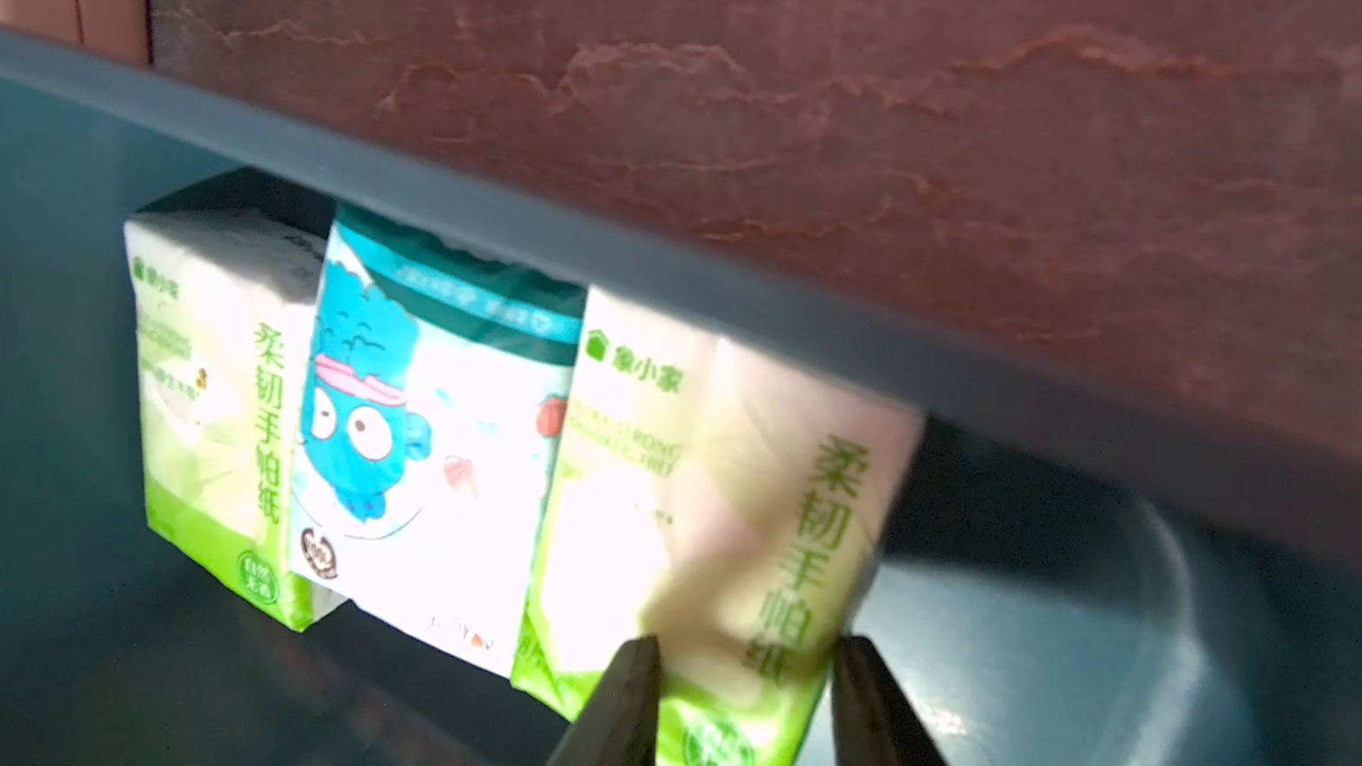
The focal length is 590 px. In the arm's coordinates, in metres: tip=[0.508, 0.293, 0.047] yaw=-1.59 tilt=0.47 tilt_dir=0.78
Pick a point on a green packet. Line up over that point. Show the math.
Green packet: pixel (732, 464)
Going straight down, the gripper lands at: (739, 674)
Gap right in the image ~ 0.000 m
Gap up in the image ~ 0.035 m
Image right, in the arm's axes = (cos(yaw), sin(yaw)) = (cos(-1.59), sin(-1.59)) = (-0.019, -1.000)
Image up, in the arm's axes = (-sin(yaw), cos(yaw)) = (1.000, -0.019)
Move = gap right * image right + gap up * image up = 0.000 * (-0.019, -1.000) + 0.035 * (1.000, -0.019) = (0.035, -0.001) m
New position = tip + move = (0.508, 0.293) + (0.035, -0.001) = (0.543, 0.292) m
Length of the move = sqrt(0.035**2 + (-0.001)**2) = 0.035 m
Already lined up (within 0.02 m)? 0.035 >= 0.02, so no
